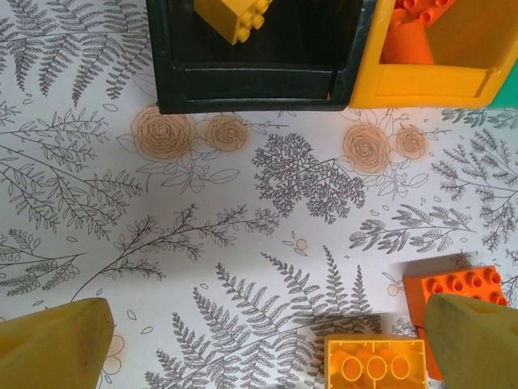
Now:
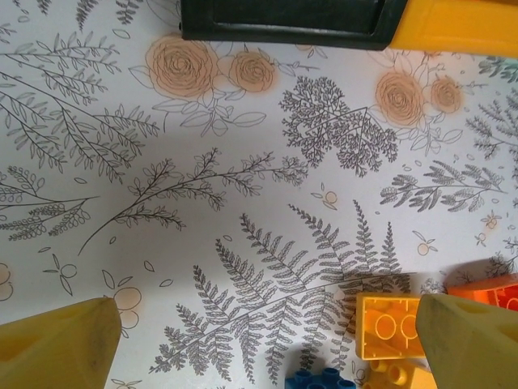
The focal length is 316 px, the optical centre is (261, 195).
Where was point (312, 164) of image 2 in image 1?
[283, 214]
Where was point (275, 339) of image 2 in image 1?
[249, 382]
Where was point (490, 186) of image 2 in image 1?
[458, 226]
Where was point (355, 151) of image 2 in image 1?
[324, 199]
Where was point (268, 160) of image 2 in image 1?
[241, 212]
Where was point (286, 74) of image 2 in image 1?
[258, 133]
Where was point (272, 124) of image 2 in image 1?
[245, 179]
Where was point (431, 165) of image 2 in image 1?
[399, 209]
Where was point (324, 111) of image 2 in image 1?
[293, 164]
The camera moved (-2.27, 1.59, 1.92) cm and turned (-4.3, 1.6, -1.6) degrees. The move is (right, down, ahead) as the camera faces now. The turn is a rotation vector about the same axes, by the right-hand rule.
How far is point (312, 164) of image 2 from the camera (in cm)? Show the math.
In image 1: (283, 214)
Lens distortion: small
With the camera's turn undone = (283, 214) rotated by (4.3, -1.6, 1.6) degrees = (274, 191)
Shift in x = 274 - 312 = -38 px
Pixels from centre = 274 - 261 = 13 px
Depth = (focal length × move right - pixels from centre × move ahead) / shift = (316 × (-2.27) - 13 × 1.92) / (-38) = (-717.32 - 24.96) / (-38) = -742.28 / (-38) = 19.5 cm
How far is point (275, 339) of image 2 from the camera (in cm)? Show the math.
In image 1: (249, 382)
Lens distortion: small
With the camera's turn undone = (249, 382) rotated by (4.3, -1.6, 1.6) degrees = (236, 351)
Shift in x = 236 - 275 = -39 px
Pixels from centre = 236 - 261 = -25 px
Depth = (focal length × move right - pixels from centre × move ahead) / shift = (316 × (-2.27) - (-25) × 1.92) / (-39) = (-717.32 - (-48)) / (-39) = -669.32 / (-39) = 17.2 cm
